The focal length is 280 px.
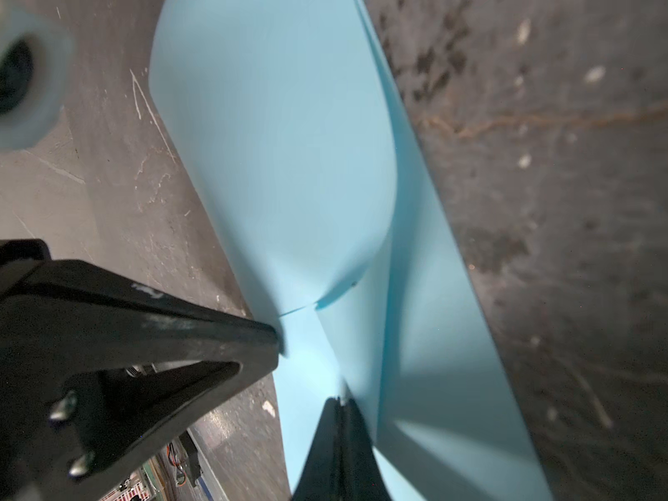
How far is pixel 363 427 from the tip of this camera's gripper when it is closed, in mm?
18

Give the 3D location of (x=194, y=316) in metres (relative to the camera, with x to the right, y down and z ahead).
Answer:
(-0.049, 0.022, 0.101)

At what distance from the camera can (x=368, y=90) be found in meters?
0.061

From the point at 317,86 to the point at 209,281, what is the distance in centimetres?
12.7

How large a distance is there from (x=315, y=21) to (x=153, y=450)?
5.30 inches

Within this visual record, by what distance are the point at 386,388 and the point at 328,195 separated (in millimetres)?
53

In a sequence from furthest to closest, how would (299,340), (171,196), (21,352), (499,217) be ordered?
1. (171,196)
2. (299,340)
3. (21,352)
4. (499,217)

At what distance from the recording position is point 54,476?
0.274 ft

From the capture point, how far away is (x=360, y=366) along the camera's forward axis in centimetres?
8.5

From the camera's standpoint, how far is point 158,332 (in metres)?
0.091

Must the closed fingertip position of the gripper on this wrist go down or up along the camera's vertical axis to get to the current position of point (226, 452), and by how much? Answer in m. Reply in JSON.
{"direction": "down", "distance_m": 0.102}

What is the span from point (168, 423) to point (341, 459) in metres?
0.070

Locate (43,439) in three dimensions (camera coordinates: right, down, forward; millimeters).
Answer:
(-80, 49, 80)

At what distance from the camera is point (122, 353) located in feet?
0.277

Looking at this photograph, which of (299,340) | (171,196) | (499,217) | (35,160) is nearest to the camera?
(499,217)

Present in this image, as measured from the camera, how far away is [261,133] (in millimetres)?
86

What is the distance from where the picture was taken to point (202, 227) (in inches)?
5.84

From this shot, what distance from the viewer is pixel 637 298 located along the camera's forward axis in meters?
0.039

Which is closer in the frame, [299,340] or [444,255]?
[444,255]

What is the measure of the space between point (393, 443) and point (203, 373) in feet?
0.249

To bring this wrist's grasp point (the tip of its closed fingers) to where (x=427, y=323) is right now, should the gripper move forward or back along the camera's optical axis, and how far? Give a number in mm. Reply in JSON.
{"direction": "back", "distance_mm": 29}

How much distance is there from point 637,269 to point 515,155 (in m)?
0.023

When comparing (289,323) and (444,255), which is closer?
(444,255)

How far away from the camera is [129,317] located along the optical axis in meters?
0.089

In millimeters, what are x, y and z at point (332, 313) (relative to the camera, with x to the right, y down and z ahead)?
(0, 18, 88)

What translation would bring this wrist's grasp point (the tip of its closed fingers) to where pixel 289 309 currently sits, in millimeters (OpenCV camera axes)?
(-19, -30, 12)

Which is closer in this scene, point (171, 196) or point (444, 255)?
point (444, 255)
